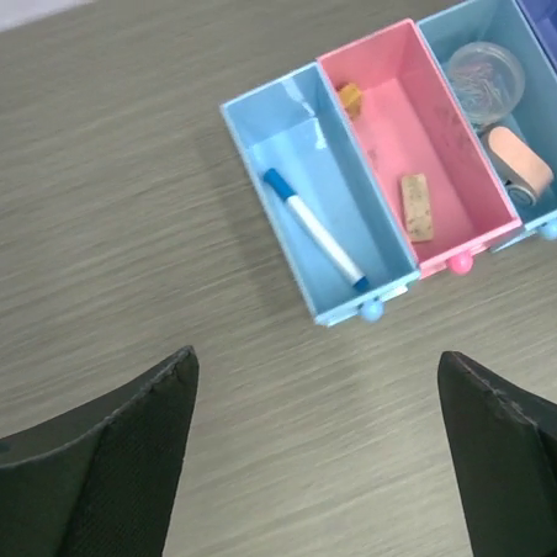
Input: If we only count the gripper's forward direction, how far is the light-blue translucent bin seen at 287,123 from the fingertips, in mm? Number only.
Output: 279
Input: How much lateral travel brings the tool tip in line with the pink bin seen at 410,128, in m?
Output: right by 0.070
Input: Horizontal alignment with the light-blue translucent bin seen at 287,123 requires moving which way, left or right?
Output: left
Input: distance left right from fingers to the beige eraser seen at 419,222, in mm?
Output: right by 72
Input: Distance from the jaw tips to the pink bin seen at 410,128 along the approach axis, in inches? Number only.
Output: 11.1
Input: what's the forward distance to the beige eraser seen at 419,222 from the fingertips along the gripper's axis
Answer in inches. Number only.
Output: 8.1
